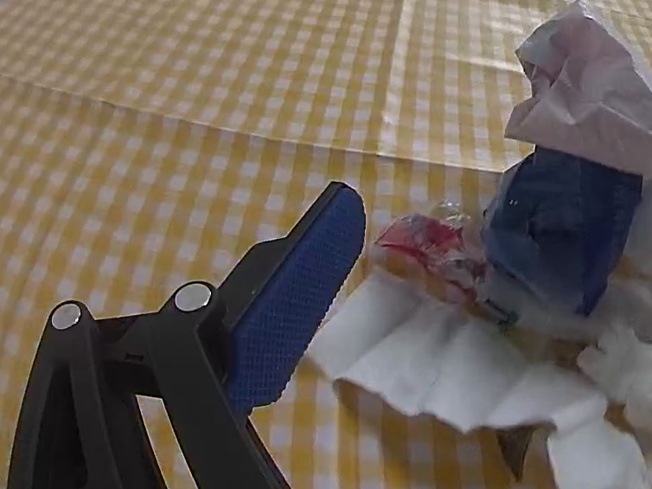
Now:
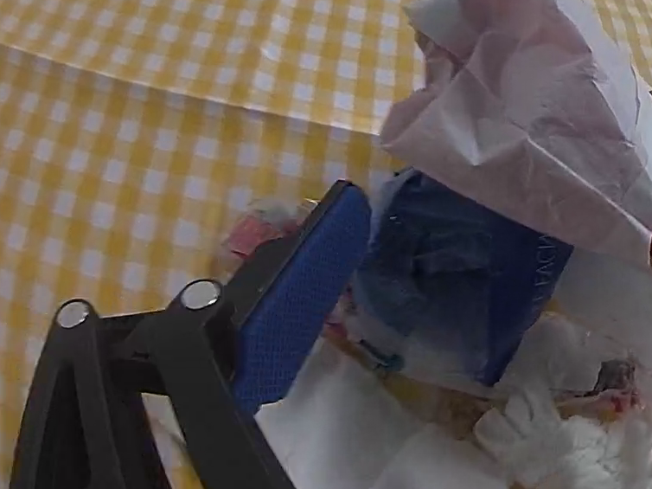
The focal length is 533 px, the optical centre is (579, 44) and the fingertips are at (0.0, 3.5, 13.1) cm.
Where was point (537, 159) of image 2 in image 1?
[607, 115]
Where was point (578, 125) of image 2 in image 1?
[628, 93]
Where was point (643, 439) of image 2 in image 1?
out of view
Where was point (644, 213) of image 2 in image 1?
out of view
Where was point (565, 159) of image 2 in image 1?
[623, 113]
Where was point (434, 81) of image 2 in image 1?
[538, 93]
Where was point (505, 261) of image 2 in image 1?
[592, 214]
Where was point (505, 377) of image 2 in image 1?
[597, 311]
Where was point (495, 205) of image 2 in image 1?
[585, 152]
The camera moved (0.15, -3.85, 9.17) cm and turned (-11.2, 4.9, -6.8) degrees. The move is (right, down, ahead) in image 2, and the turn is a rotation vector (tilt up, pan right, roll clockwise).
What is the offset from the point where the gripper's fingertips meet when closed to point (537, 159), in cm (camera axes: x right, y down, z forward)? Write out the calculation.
Match in image 1: (607, 115)
Lens distortion: small
Without the rotation = (607, 115) rotated by (11.2, -4.9, 6.8) degrees = (559, 11)
Shift in y = 11 - 159 = -148 px
Pixels from centre = 11 - 44 = -33 px
Depth = (focal length * move down - pixels from centre * move ahead) / shift = (533 * (-3.85) - (-33) * 9.17) / (-148) = (-2052.05 - (-302.61)) / (-148) = -1749.44 / (-148) = 11.8 cm
Right of the camera = (x - centre x) * depth / focal length = (537 - 579) * 11.8 / 533 = -0.9 cm
Down from the camera = (y - centre y) * depth / focal length = (159 - 44) * 11.8 / 533 = 2.5 cm
From the fingertips = (right, down, depth) - fingertips = (-0.9, 2.5, 11.8) - (0.0, 3.5, 13.1) = (-0.9, -1.0, -1.3) cm
Between the fingers? maybe
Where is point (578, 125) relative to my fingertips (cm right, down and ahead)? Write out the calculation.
Match in image 1: (628, 93)
Lens distortion: small
Without the rotation = (628, 93) rotated by (11.2, -4.9, 6.8) degrees = (582, -9)
Shift in y = -9 - 125 = -134 px
Pixels from centre = -9 - 44 = -53 px
Depth = (focal length * move down - pixels from centre * move ahead) / shift = (533 * (-3.85) - (-53) * 9.17) / (-134) = (-2052.05 - (-486.01)) / (-134) = -1566.04 / (-134) = 11.7 cm
Right of the camera = (x - centre x) * depth / focal length = (578 - 579) * 11.7 / 533 = 0.0 cm
Down from the camera = (y - centre y) * depth / focal length = (125 - 44) * 11.7 / 533 = 1.8 cm
From the fingertips = (right, down, depth) - fingertips = (0.0, 1.8, 11.7) - (0.0, 3.5, 13.1) = (0.0, -1.7, -1.4) cm
Between the fingers? no
